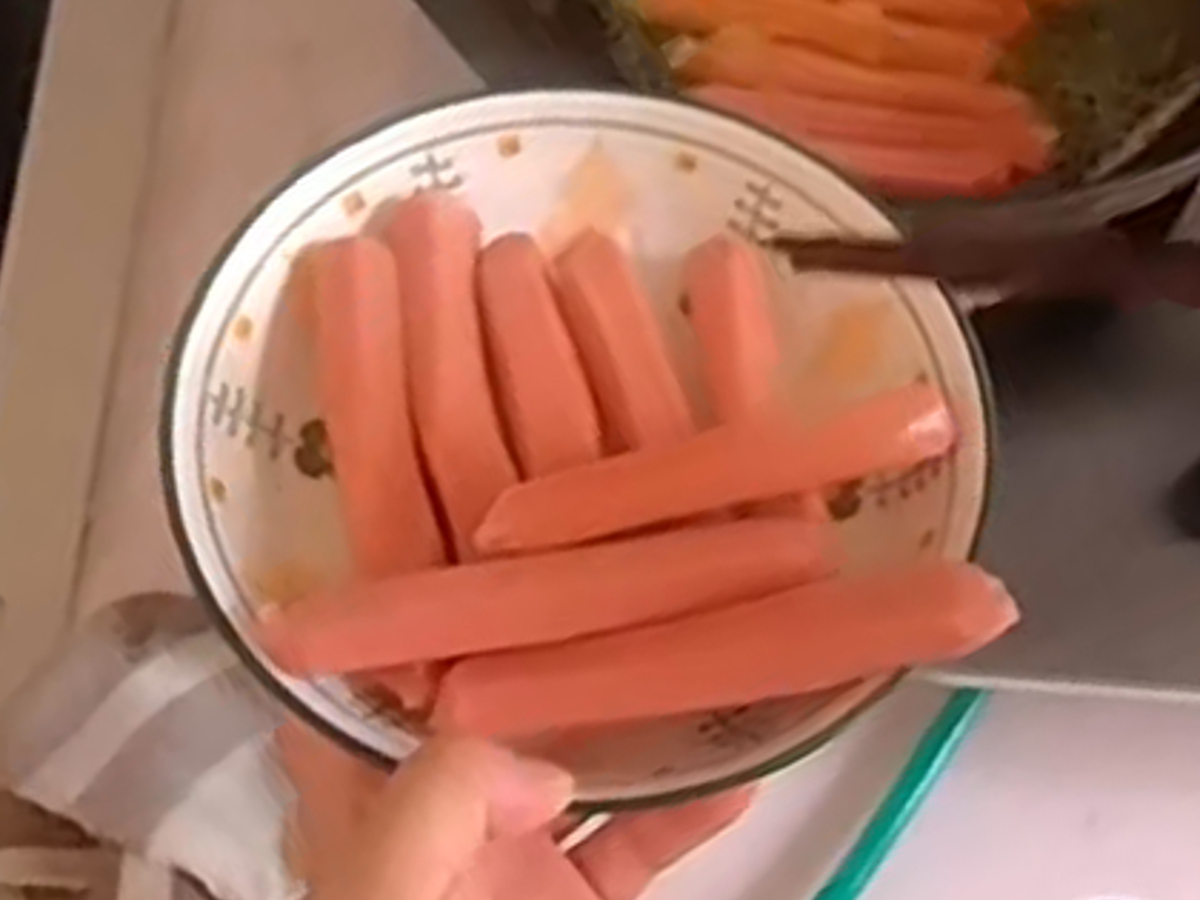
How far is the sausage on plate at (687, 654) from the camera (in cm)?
36.7
